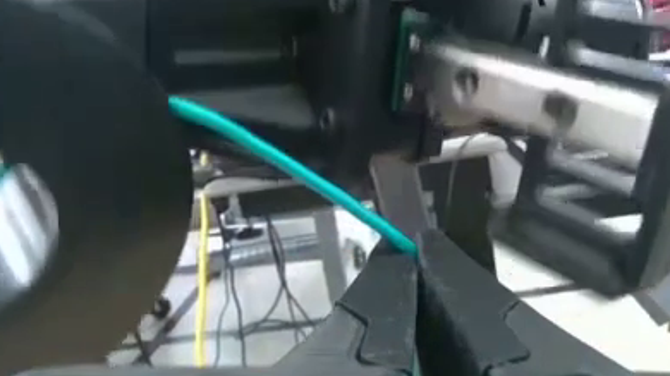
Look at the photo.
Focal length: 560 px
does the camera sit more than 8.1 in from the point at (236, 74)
No
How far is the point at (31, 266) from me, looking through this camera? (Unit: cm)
Around 8.7 cm
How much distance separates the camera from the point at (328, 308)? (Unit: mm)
Around 2449 mm
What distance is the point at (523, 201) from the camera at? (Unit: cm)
Around 10.8 cm
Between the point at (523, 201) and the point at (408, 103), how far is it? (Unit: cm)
Around 3.1 cm
